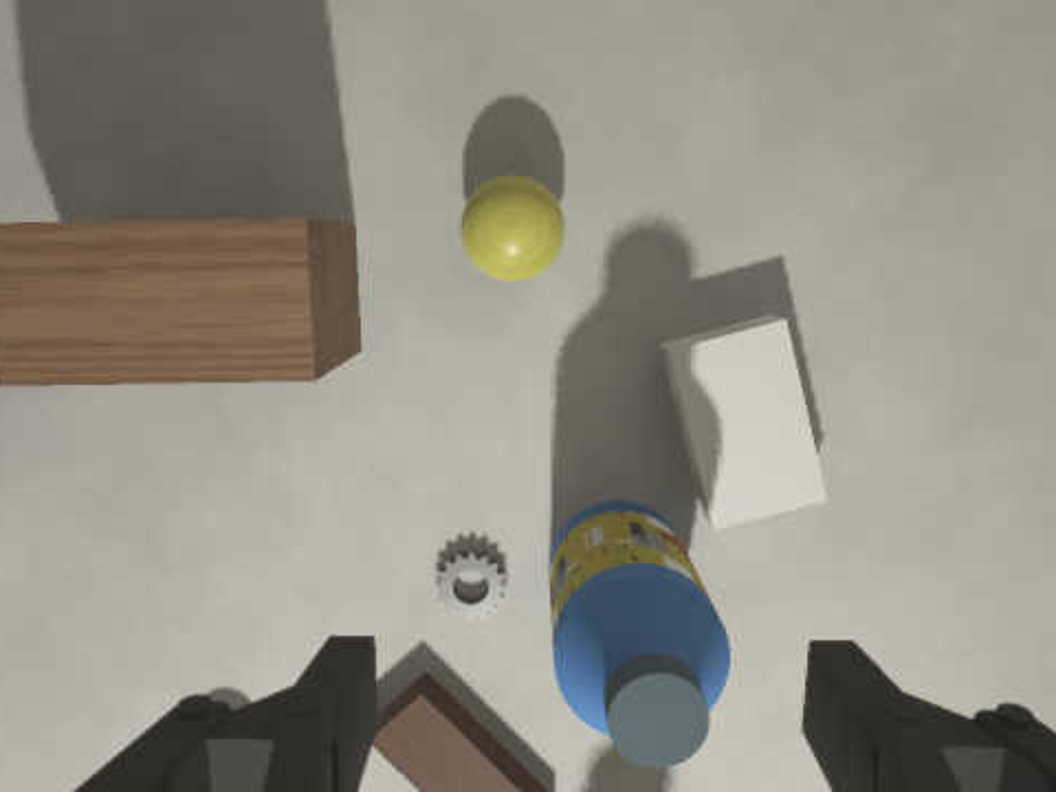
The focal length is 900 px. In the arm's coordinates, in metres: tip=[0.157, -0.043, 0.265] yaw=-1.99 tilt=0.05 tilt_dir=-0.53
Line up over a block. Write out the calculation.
Block: at (744, 421)
Spot straight below the gripper: (554, 419)
Gap right in the image ≈ 0.074 m
Gap up in the image ≈ 0.004 m
Image right, in the arm's axes = (cos(yaw), sin(yaw)) = (cos(-1.99), sin(-1.99)) = (-0.407, -0.913)
Image up, in the arm's axes = (-sin(yaw), cos(yaw)) = (0.913, -0.407)
Move = gap right × image right + gap up × image up = 0.074 × (-0.407, -0.913) + 0.004 × (0.913, -0.407) = (-0.026, -0.069) m
Target = tip + move = (0.157, -0.043) + (-0.026, -0.069) = (0.131, -0.112) m
Length of the move = √((-0.026)² + (-0.069)²) = 0.074 m
Lined up already (within 0.02 m)? 0.074 ≥ 0.02, so no
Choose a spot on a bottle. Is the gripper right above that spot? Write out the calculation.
Bottle: at (634, 632)
Spot straight below the gripper: (554, 419)
Gap right in the image ≈ 0.023 m
Gap up in the image ≈ -0.047 m
Image right, in the arm's axes = (cos(yaw), sin(yaw)) = (cos(-1.99), sin(-1.99)) = (-0.407, -0.913)
Image up, in the arm's axes = (-sin(yaw), cos(yaw)) = (0.913, -0.407)
Move = gap right × image right + gap up × image up = 0.023 × (-0.407, -0.913) + (-0.047) × (0.913, -0.407) = (-0.052, -0.002) m
Target = tip + move = (0.157, -0.043) + (-0.052, -0.002) = (0.105, -0.045) m
Length of the move = √((-0.052)² + (-0.002)²) = 0.052 m
Lined up (within 0.02 m)? 0.052 ≥ 0.02, so no
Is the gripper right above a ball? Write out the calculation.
Ball: at (511, 227)
Spot straight below the gripper: (554, 419)
Gap right in the image ≈ -0.018 m
Gap up in the image ≈ 0.079 m
Image right, in the arm's axes = (cos(yaw), sin(yaw)) = (cos(-1.99), sin(-1.99)) = (-0.407, -0.913)
Image up, in the arm's axes = (-sin(yaw), cos(yaw)) = (0.913, -0.407)
Move = gap right × image right + gap up × image up = -0.018 × (-0.407, -0.913) + 0.079 × (0.913, -0.407) = (0.079, -0.016) m
Target = tip + move = (0.157, -0.043) + (0.079, -0.016) = (0.236, -0.059) m
Length of the move = √(0.079² + (-0.016)²) = 0.081 m
Lined up (within 0.02 m)? 0.081 ≥ 0.02, so no
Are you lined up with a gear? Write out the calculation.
Gear: at (463, 601)
Spot straight below the gripper: (554, 419)
Gap right in the image ≈ -0.038 m
Gap up in the image ≈ -0.078 m
Image right, in the arm's axes = (cos(yaw), sin(yaw)) = (cos(-1.99), sin(-1.99)) = (-0.407, -0.913)
Image up, in the arm's axes = (-sin(yaw), cos(yaw)) = (0.913, -0.407)
Move = gap right × image right + gap up × image up = -0.038 × (-0.407, -0.913) + (-0.078) × (0.913, -0.407) = (-0.056, 0.066) m
Target = tip + move = (0.157, -0.043) + (-0.056, 0.066) = (0.101, 0.023) m
Length of the move = √((-0.056)² + 0.066²) = 0.087 m
Lined up (within 0.02 m)? 0.087 ≥ 0.02, so no
